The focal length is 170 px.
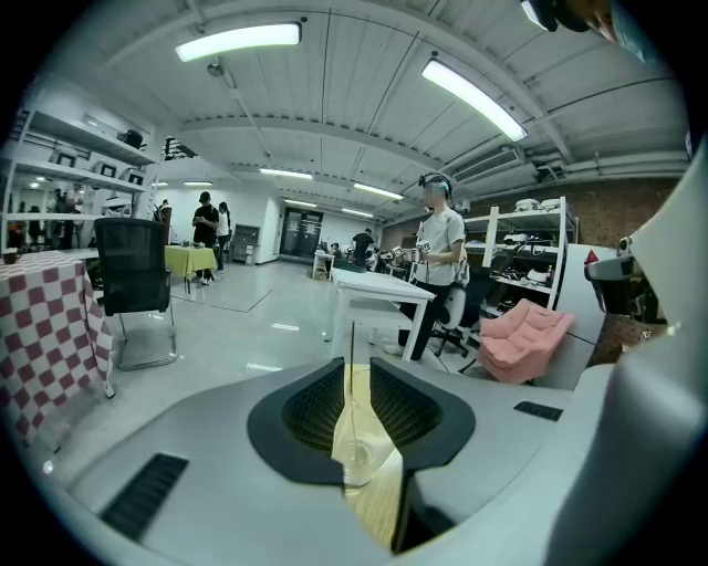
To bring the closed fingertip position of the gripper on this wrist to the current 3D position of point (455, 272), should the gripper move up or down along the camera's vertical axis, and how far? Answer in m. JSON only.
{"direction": "up", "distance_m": 0.120}

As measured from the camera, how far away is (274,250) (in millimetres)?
5529

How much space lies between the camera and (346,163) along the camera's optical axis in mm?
3429

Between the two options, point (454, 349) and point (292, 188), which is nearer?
point (454, 349)

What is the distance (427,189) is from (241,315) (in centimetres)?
237.7

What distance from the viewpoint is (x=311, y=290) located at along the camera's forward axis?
364.2cm

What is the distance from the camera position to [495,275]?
190.7 centimetres

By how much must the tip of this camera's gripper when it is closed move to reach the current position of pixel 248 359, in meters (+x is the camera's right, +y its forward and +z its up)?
(-0.881, 1.051, -0.596)

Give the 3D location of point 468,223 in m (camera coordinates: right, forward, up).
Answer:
(2.029, 2.599, 1.021)

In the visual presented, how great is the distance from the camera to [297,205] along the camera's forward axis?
5079 millimetres

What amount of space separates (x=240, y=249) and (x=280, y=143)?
11.804 feet

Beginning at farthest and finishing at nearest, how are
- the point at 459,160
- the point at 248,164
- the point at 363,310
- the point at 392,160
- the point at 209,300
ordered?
the point at 248,164
the point at 392,160
the point at 459,160
the point at 209,300
the point at 363,310

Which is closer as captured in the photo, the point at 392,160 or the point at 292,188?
the point at 392,160

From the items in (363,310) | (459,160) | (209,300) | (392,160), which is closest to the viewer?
(363,310)

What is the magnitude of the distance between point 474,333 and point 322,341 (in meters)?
2.22

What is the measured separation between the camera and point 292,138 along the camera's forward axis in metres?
2.58

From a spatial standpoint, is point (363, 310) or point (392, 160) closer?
point (363, 310)

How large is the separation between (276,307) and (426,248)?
2144 mm

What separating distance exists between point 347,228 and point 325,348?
432.2cm

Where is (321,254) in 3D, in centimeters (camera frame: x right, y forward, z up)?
(-100.7, 487.8, 76.6)

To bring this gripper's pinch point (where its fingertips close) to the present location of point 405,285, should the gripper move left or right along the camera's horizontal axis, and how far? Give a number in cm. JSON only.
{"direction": "right", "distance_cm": 36.0}

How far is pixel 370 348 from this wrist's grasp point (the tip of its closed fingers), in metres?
1.76

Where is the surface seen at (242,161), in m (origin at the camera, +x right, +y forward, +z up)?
(-3.013, 3.439, 3.187)

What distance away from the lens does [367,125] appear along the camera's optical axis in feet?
6.79

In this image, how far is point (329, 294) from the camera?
11.756 ft

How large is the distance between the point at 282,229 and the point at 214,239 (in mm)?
2917

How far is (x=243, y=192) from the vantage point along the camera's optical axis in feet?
14.26
